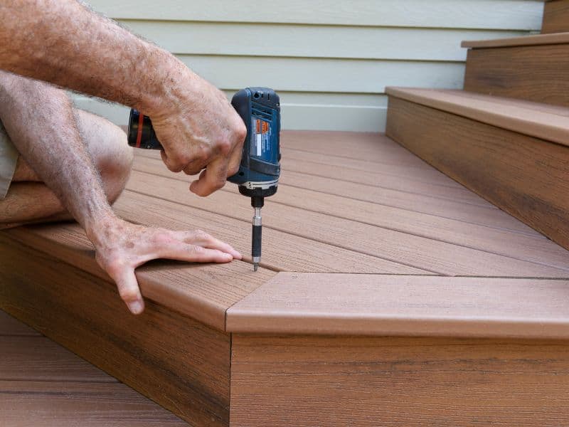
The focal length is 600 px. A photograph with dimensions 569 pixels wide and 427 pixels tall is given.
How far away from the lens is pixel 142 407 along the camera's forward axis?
1.11 meters

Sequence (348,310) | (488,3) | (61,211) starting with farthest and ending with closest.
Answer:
1. (488,3)
2. (61,211)
3. (348,310)

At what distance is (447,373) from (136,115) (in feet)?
2.12

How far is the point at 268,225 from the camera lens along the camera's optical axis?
1.34m

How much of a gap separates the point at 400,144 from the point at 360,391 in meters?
1.68

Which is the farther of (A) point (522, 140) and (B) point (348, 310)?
(A) point (522, 140)

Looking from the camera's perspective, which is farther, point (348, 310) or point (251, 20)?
point (251, 20)

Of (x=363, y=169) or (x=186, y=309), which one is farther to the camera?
(x=363, y=169)

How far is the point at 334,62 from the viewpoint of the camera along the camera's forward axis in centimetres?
264

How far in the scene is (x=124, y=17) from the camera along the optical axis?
2.52 meters

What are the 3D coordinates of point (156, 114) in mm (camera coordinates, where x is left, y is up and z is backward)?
(200, 153, -933)

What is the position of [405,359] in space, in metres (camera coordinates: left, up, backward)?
(-0.19, -0.23, -0.95)

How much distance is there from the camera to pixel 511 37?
7.77ft

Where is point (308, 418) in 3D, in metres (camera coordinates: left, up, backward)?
(-0.04, -0.33, -0.98)

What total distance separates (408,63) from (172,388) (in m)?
1.99

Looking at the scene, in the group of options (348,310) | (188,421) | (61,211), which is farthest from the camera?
(61,211)

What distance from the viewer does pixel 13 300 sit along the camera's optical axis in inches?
57.6

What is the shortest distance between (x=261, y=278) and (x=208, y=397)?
0.22 m

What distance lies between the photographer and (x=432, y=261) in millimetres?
1129

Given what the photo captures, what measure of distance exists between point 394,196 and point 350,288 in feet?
2.29

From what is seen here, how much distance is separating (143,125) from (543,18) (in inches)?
83.8

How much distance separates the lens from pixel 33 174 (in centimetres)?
127

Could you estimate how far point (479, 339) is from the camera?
3.06 feet
